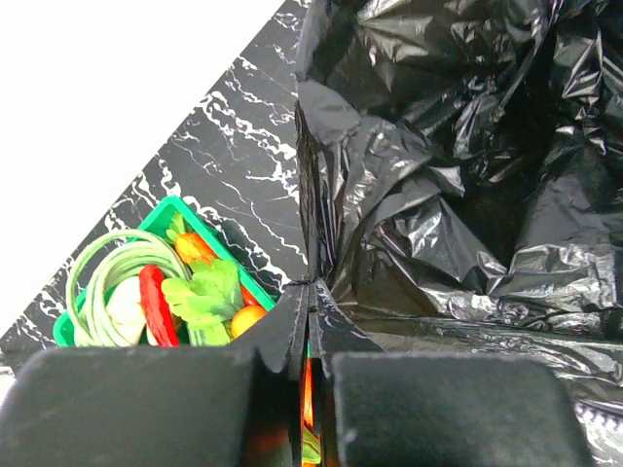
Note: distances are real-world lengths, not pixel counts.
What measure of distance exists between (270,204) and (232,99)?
0.604 feet

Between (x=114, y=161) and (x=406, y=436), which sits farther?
(x=114, y=161)

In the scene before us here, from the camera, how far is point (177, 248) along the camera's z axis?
0.473 metres

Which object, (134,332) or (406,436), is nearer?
(406,436)

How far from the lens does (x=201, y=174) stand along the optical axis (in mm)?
553

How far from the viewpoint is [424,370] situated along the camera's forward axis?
0.024 meters

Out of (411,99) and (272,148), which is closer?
(411,99)

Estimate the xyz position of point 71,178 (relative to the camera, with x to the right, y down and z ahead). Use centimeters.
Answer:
(-33.3, -8.1, 51.9)

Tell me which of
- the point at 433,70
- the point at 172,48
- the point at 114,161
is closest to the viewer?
the point at 433,70

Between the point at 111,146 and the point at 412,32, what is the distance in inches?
19.67

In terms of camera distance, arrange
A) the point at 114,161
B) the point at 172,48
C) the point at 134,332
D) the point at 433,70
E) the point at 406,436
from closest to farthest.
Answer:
the point at 406,436 < the point at 433,70 < the point at 134,332 < the point at 172,48 < the point at 114,161

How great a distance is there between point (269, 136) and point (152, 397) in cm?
53.2

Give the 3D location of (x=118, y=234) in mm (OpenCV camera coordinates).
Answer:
(-245, -3, 476)

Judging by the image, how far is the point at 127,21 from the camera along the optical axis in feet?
1.453

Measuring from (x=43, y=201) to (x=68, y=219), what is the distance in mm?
51

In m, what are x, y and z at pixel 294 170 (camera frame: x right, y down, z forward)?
(-0.025, -0.089, 0.509)

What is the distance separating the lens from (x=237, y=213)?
0.520m

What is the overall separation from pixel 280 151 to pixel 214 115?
0.432 ft

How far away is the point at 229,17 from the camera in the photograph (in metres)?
0.533

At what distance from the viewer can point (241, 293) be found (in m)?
0.428

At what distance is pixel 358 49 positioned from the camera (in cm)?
15.3

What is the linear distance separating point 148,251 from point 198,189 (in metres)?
0.118

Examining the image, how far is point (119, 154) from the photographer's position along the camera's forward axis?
549mm
